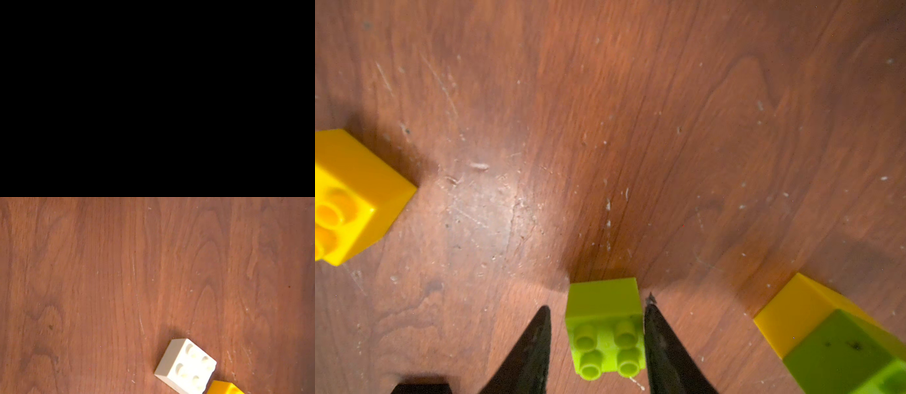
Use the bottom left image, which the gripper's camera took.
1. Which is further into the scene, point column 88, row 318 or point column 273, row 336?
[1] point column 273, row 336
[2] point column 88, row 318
1
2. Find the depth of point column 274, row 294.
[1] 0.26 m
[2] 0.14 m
1
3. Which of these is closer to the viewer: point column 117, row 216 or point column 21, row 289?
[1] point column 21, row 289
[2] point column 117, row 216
1
